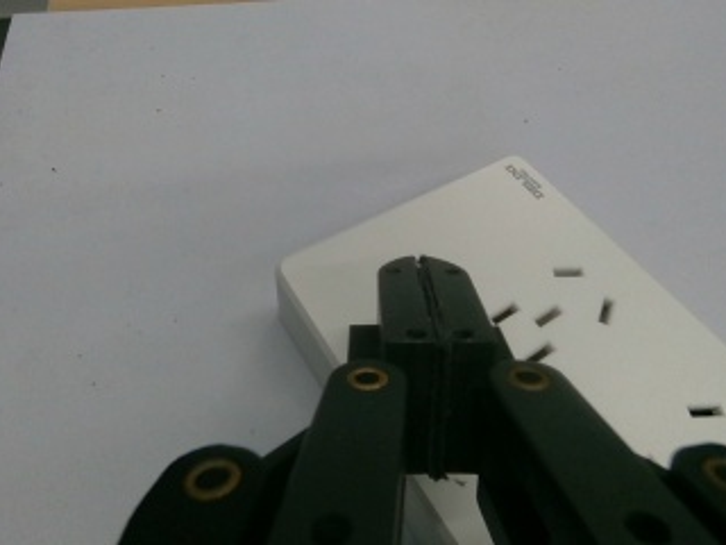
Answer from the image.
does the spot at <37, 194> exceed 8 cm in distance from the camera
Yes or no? Yes.
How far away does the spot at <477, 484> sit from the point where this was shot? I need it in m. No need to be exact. 0.08 m.
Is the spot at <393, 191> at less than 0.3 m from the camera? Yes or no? Yes.
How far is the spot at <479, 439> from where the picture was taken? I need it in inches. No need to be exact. 3 in.
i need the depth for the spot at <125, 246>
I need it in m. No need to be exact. 0.16 m.
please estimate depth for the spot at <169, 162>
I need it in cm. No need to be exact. 18 cm.
